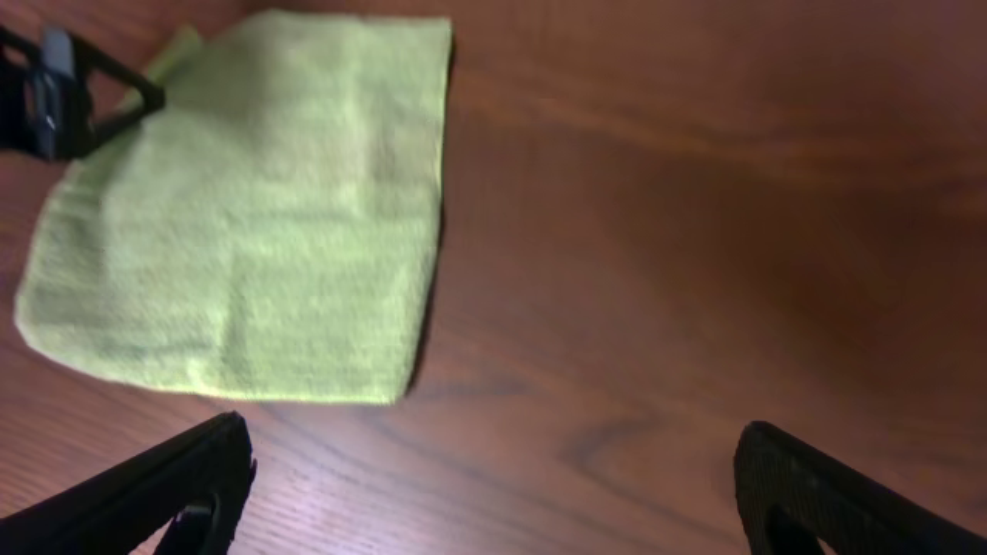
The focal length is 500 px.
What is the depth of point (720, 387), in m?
0.31
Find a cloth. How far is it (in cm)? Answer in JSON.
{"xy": [232, 264], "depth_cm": 36.3}
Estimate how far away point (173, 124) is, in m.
0.39
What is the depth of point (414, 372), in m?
0.34
